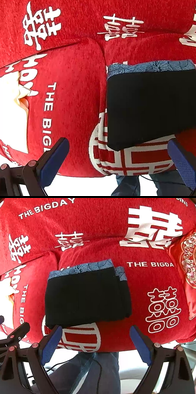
Which is the more faraway one, the spot at pixel (x=135, y=92) or the red sofa cover at pixel (x=71, y=88)?
(A) the red sofa cover at pixel (x=71, y=88)
(B) the spot at pixel (x=135, y=92)
Answer: (A)
How far does the spot at pixel (x=27, y=47) sit from the red sofa cover at pixel (x=71, y=88)?
(A) 30 centimetres
(B) 52 centimetres
(C) 17 centimetres
(D) 92 centimetres
Answer: (A)
What is the range offset of the spot at pixel (x=27, y=47) behind the spot at pixel (x=75, y=9)?
(A) 1 centimetre
(B) 4 centimetres
(C) 8 centimetres
(D) 2 centimetres
Answer: (C)
Does the spot at pixel (x=178, y=72) sit beyond the 60 centimetres mark from the camera?
(A) No
(B) Yes
Answer: (A)
Which is more close to camera, the spot at pixel (x=66, y=160) or the spot at pixel (x=83, y=70)?
(A) the spot at pixel (x=66, y=160)
(B) the spot at pixel (x=83, y=70)
Answer: (A)
